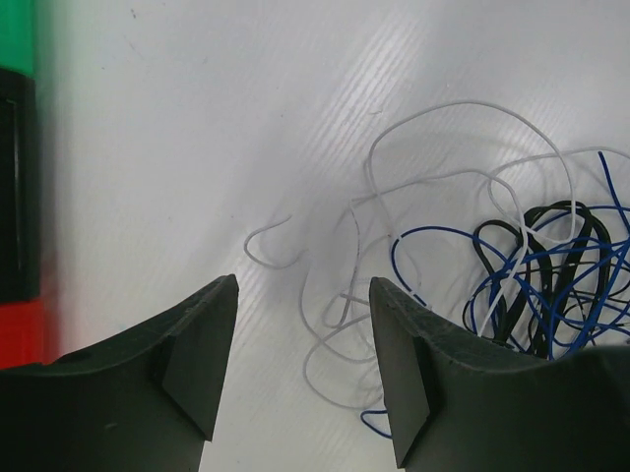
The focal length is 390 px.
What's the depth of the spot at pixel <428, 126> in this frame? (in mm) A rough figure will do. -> 228 mm
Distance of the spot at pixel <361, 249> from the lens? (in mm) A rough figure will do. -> 234 mm
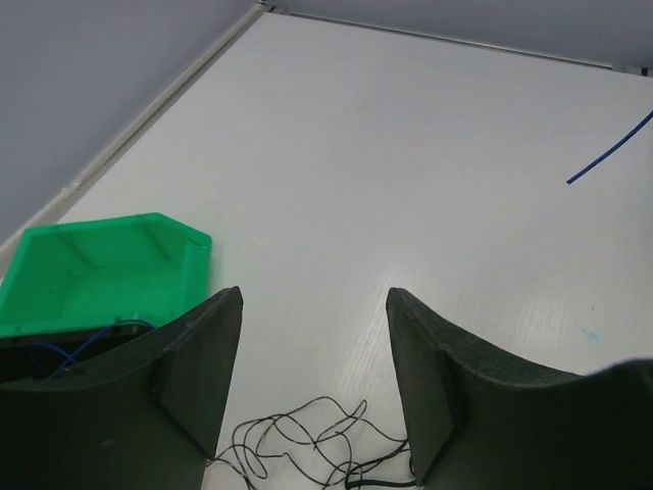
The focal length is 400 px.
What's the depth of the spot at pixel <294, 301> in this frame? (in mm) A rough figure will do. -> 426 mm
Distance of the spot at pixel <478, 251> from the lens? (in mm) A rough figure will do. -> 441 mm
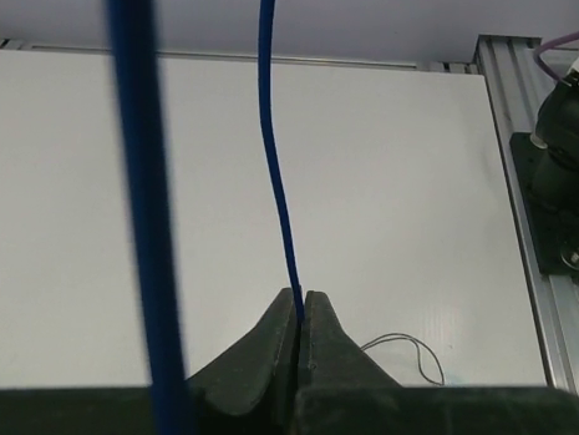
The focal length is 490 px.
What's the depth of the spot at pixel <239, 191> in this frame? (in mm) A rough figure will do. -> 542 mm
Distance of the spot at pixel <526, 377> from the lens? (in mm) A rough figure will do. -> 388 mm
